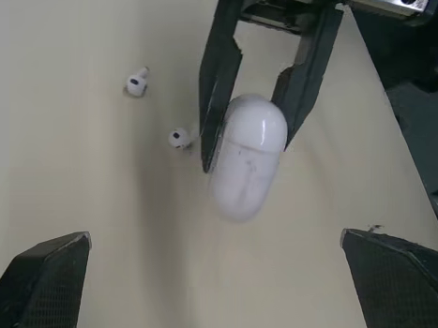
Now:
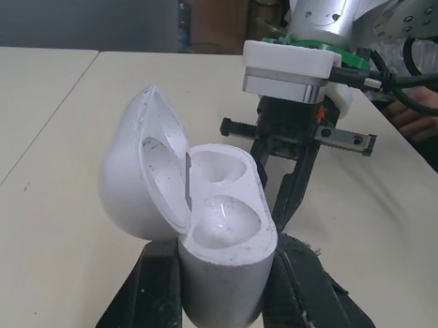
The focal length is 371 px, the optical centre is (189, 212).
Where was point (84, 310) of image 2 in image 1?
[28, 213]
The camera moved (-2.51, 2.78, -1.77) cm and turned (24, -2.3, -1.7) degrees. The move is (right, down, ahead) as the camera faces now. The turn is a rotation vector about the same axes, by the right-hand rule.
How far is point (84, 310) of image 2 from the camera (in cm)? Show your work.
Match in image 1: (28, 213)
Lens distortion: small
Without the rotation = (28, 213) rotated by (-24, 2.3, 1.7) degrees = (29, 372)
Shift in y = 372 - 310 = 62 px
Pixels from centre = 372 - 212 = 160 px
Depth = (focal length * move down - pixels from centre * move ahead) / shift = (371 * 2.78 - 160 * (-1.77)) / 62 = (1031.38 - (-283.2)) / 62 = 1314.58 / 62 = 21.2 cm
